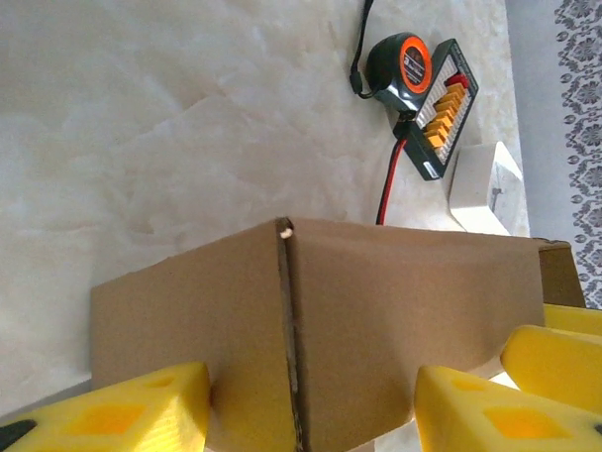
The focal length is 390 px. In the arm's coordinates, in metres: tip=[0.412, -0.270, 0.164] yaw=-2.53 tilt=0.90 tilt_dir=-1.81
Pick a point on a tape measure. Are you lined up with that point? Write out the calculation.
Tape measure: pixel (398, 64)
Going straight down, the gripper lands at: (313, 383)
Gap right in the image ≈ 0.183 m
Gap up in the image ≈ 0.192 m
Image right, in the arm's axes = (cos(yaw), sin(yaw)) = (cos(-2.53), sin(-2.53)) = (-0.819, -0.574)
Image up, in the arm's axes = (-sin(yaw), cos(yaw)) = (0.574, -0.819)
Move = gap right · image right + gap up · image up = 0.183 · (-0.819, -0.574) + 0.192 · (0.574, -0.819) = (-0.040, -0.262) m
New position = tip + move = (0.412, -0.270) + (-0.040, -0.262) = (0.372, -0.532) m
Length of the move = √((-0.040)² + (-0.262)²) = 0.265 m
Lined up (within 0.02 m)? 0.265 ≥ 0.02, so no
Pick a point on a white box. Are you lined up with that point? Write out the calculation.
White box: pixel (485, 183)
Going straight down, the gripper lands at: (313, 383)
Gap right in the image ≈ 0.329 m
Gap up in the image ≈ 0.120 m
Image right, in the arm's axes = (cos(yaw), sin(yaw)) = (cos(-2.53), sin(-2.53)) = (-0.819, -0.574)
Image up, in the arm's axes = (-sin(yaw), cos(yaw)) = (0.574, -0.819)
Move = gap right · image right + gap up · image up = 0.329 · (-0.819, -0.574) + 0.120 · (0.574, -0.819) = (-0.201, -0.287) m
New position = tip + move = (0.412, -0.270) + (-0.201, -0.287) = (0.211, -0.557) m
Length of the move = √((-0.201)² + (-0.287)²) = 0.350 m
Lined up (within 0.02 m)? 0.350 ≥ 0.02, so no
